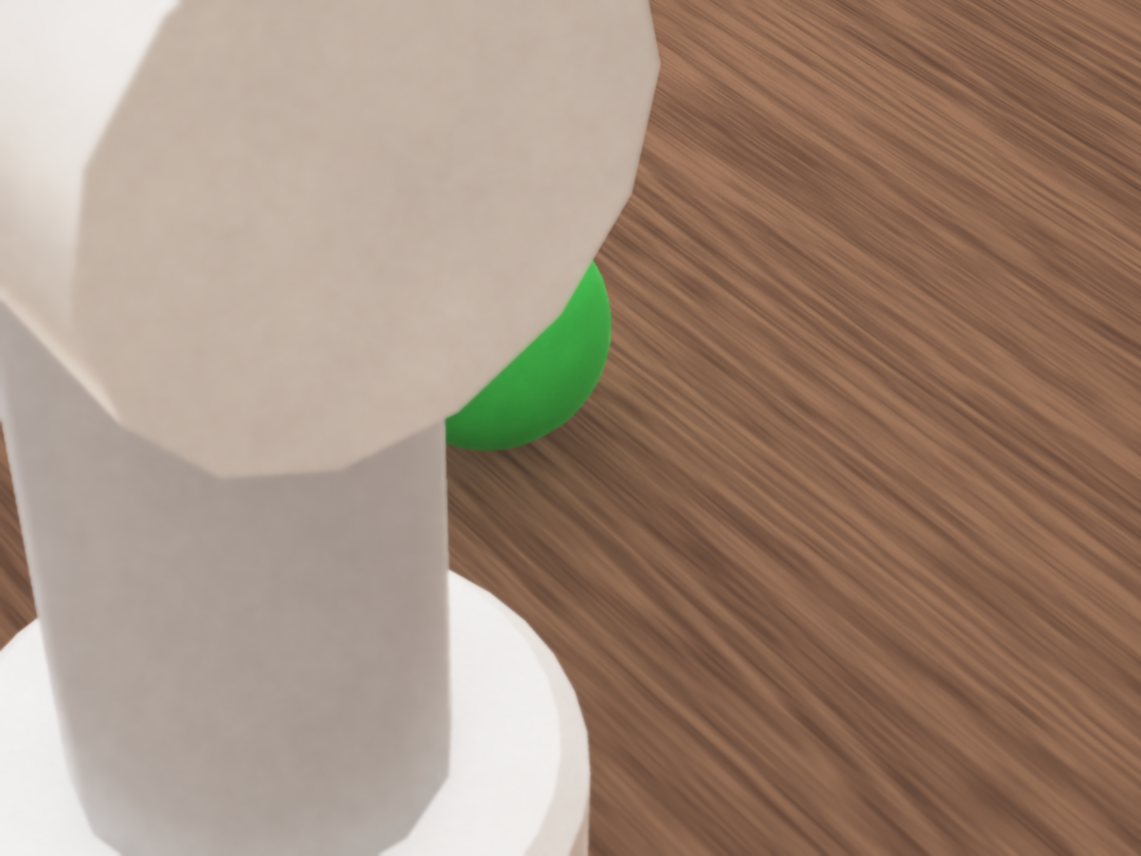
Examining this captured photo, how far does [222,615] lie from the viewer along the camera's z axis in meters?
0.274

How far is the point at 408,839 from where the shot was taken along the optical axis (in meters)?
0.314

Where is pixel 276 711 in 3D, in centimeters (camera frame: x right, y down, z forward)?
(-3.5, 3.3, 28.6)

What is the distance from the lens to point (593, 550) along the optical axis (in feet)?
1.330

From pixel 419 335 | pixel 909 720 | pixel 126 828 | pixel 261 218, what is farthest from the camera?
pixel 909 720

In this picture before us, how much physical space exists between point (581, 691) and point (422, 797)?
7.0 cm

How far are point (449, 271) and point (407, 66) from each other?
26 mm

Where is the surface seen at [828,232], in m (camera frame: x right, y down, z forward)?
(0.050, -0.038, 0.473)

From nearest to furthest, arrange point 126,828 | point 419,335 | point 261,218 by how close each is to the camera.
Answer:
point 261,218 < point 419,335 < point 126,828

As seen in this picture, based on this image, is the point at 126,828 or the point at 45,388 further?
the point at 126,828

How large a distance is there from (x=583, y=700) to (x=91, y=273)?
0.181 metres

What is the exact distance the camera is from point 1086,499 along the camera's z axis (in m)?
0.417

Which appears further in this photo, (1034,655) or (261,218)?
(1034,655)

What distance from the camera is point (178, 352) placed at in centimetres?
22.6

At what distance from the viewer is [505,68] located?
0.764ft

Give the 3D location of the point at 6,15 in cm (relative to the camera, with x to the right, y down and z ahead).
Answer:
(-5.0, -3.7, 21.7)

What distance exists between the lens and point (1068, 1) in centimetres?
53.9

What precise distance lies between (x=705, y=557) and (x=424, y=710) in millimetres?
108

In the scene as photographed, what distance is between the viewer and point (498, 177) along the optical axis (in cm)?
24.0

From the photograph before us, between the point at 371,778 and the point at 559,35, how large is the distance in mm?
108

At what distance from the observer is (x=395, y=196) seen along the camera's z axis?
0.764ft

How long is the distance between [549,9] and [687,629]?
6.96 inches

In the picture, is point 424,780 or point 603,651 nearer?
point 424,780
